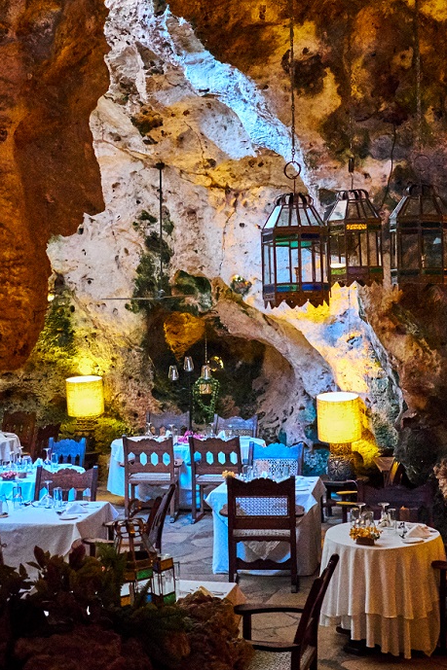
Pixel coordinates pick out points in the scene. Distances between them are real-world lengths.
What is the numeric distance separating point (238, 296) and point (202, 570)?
507cm

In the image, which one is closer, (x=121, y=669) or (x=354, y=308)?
(x=121, y=669)

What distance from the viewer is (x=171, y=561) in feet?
14.4

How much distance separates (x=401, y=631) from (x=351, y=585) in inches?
20.0

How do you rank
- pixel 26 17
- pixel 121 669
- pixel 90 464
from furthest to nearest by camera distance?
pixel 90 464 → pixel 26 17 → pixel 121 669

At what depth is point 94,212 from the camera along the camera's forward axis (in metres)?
5.44

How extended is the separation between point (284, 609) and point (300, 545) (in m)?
3.67

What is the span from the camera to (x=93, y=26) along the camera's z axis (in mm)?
5067

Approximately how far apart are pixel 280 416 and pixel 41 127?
389 inches

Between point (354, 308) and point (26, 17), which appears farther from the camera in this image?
point (354, 308)

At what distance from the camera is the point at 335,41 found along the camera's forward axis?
821cm

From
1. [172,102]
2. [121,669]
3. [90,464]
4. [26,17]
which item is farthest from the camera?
[90,464]

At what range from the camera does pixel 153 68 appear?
10512 millimetres

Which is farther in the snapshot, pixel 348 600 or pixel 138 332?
pixel 138 332

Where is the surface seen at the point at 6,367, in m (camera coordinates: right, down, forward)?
(-1.22, 0.18, 4.74)

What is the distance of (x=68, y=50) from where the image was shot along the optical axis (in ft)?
16.3

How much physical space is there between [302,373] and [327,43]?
6.56 m

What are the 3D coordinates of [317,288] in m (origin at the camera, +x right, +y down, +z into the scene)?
(0.67, -0.33, 5.95)

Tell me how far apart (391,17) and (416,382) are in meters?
3.82

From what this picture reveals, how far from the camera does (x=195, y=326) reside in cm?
1472

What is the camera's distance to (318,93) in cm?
864

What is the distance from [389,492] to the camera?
828 centimetres

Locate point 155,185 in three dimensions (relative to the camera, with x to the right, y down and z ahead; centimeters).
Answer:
(-106, -234, 1300)
